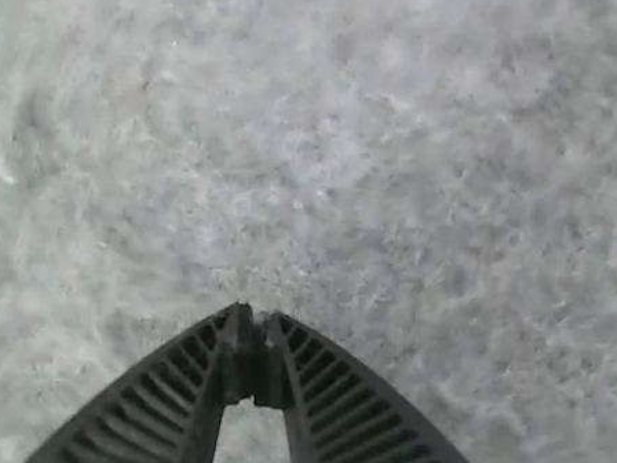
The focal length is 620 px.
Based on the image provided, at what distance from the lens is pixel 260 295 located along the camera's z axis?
148mm

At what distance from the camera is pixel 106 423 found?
9.4 cm

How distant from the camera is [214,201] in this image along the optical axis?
0.15m

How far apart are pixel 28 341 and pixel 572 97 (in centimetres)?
14.5

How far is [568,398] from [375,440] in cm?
7.0

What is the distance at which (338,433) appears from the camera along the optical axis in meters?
0.10

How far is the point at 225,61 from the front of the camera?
160 mm

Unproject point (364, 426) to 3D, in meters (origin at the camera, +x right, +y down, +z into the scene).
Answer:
(0.009, 0.030, 0.095)

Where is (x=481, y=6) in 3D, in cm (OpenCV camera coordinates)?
(4.5, -5.8, 16.0)

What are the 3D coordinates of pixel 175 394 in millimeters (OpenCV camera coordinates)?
(-22, 27, 102)

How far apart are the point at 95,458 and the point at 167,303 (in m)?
0.06

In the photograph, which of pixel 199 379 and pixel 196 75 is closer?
pixel 199 379

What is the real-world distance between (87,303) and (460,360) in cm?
8.9

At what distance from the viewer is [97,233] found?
152 millimetres

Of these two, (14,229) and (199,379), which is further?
(14,229)

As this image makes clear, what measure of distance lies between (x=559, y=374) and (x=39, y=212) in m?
0.13

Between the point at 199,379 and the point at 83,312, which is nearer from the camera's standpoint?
the point at 199,379

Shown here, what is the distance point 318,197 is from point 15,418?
0.09 metres

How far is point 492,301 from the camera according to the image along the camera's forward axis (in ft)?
0.48

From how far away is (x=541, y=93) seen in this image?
0.511ft

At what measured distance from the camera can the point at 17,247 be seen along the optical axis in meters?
0.15
